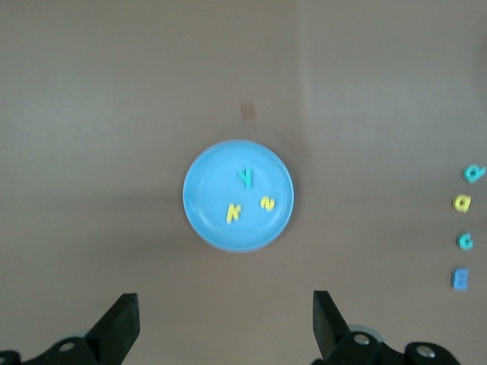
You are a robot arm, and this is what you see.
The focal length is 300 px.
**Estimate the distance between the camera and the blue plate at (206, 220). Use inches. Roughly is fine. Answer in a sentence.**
From the lens, the blue plate is about 22 inches away.

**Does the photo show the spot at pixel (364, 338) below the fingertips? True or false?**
True.

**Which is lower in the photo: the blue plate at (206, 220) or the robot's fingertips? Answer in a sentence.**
The robot's fingertips are lower in the photo.

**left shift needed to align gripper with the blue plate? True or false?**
True.

